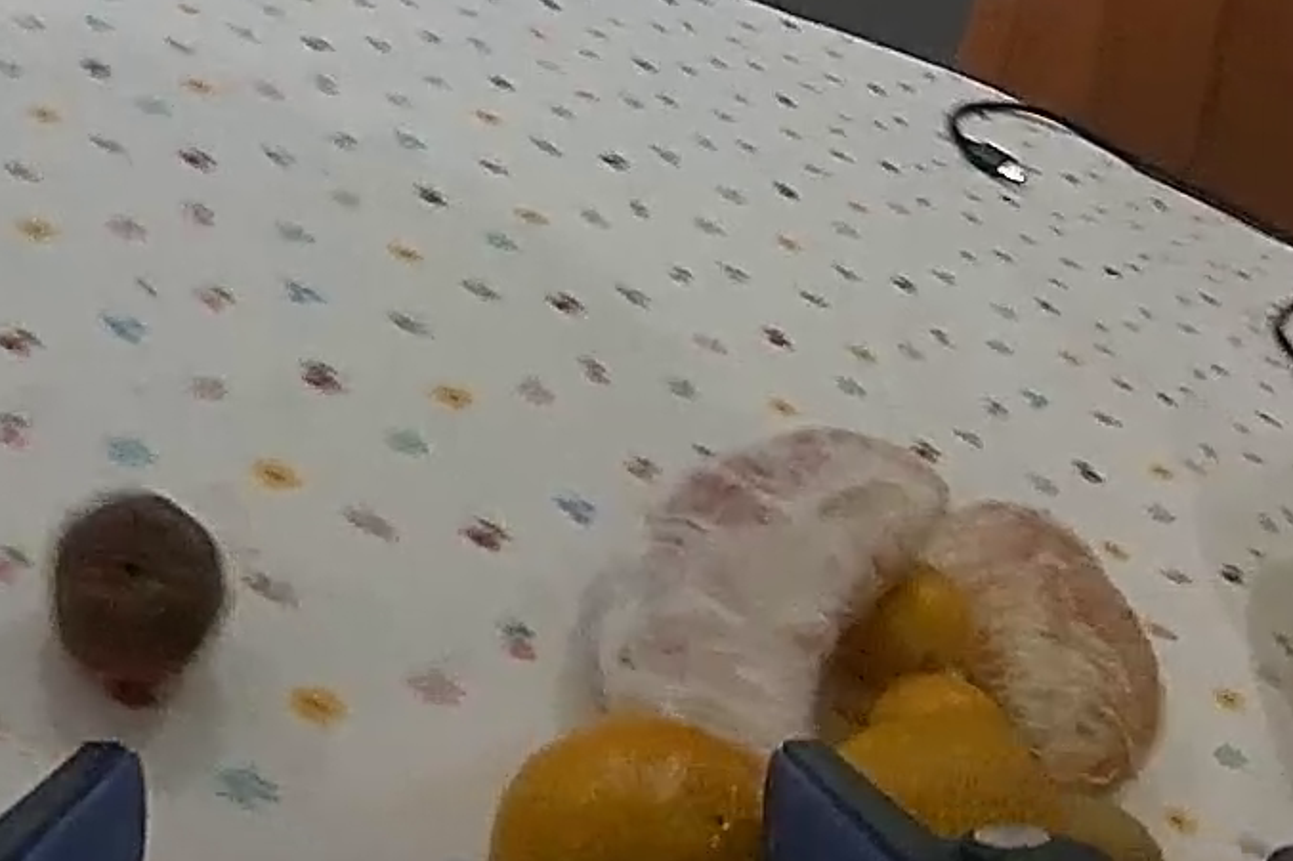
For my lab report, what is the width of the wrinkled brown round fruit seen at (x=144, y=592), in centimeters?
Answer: 2.4 centimeters
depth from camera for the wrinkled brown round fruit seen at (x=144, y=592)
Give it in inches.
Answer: 7.1 inches
